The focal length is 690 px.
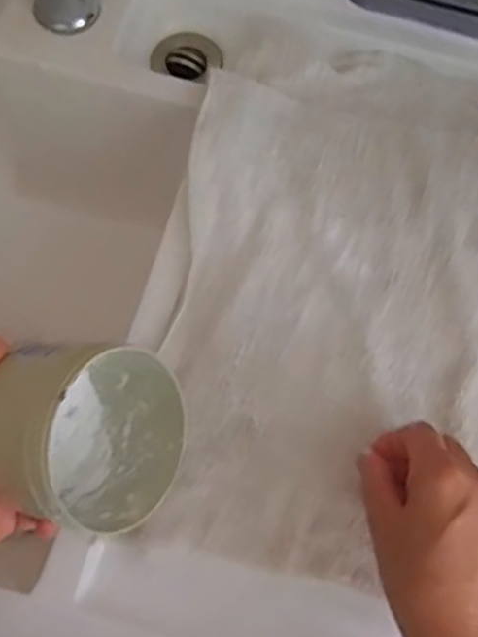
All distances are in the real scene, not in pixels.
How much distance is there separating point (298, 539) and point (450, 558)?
4.38 inches

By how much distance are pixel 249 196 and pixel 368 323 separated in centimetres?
12.7

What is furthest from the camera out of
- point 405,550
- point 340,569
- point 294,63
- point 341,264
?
point 294,63

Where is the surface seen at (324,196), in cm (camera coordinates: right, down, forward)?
(6.4, -9.1, 51.6)

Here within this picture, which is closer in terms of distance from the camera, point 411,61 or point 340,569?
point 340,569

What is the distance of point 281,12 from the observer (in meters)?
0.55

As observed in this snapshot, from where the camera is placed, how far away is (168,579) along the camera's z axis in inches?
16.83

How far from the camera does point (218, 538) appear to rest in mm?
435

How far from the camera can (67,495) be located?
398 millimetres

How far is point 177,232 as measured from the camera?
1.592 ft

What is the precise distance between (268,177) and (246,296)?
0.312ft

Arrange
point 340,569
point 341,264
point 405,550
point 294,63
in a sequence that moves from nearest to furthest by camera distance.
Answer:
point 405,550 → point 340,569 → point 341,264 → point 294,63

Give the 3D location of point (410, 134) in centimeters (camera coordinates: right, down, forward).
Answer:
(13.4, -14.4, 53.9)

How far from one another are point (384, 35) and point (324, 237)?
0.20 meters

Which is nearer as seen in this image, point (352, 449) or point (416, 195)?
point (352, 449)

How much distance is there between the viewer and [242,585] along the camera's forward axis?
1.402 ft

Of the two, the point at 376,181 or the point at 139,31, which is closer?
the point at 376,181

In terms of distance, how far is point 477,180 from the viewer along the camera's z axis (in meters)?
0.53

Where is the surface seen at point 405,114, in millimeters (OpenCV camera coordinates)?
(133, -163, 549)

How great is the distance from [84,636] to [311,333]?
237 millimetres

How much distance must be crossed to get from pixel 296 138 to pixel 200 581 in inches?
12.68

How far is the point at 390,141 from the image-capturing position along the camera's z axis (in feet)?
1.76

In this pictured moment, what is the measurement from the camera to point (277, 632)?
42.2 centimetres
